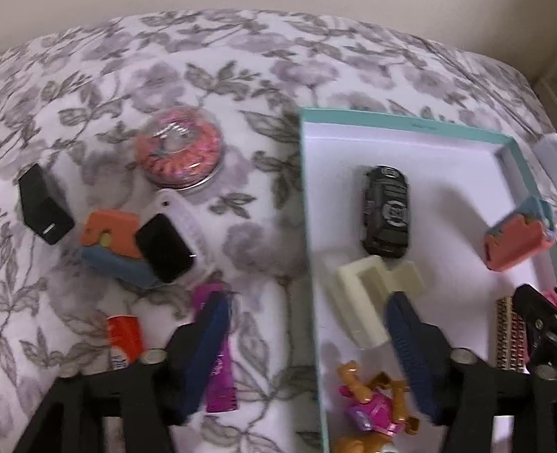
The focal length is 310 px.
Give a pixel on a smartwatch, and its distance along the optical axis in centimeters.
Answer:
(167, 248), 16.5 centimeters

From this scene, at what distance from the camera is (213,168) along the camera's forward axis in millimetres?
221

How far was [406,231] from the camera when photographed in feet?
0.62

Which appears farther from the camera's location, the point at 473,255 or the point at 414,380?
the point at 473,255

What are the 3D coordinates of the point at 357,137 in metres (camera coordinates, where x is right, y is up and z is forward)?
(0.068, 0.078, 0.252)

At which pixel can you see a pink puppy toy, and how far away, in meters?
(369, 429), 0.138 meters

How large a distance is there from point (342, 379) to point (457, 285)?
0.12 m

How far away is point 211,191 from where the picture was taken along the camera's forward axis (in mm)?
228

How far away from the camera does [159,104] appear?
26.4cm

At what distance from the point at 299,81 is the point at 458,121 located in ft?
0.60

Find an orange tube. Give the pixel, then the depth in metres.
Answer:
[124,337], 0.158 metres

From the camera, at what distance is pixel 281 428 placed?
16.0 centimetres

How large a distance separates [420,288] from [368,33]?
35.2cm

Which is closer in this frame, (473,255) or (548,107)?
(473,255)

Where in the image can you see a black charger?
(44,204)

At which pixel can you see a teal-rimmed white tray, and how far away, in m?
(518, 156), 0.237 m

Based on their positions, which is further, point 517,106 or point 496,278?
point 517,106

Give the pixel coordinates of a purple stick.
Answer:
(220, 367)

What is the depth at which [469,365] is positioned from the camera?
0.07 meters

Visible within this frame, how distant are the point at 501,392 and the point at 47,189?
0.27 m

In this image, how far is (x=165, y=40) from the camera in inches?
12.44

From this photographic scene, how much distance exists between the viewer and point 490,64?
0.36m

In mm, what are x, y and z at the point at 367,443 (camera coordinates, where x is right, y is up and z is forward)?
(45, -118, 130)
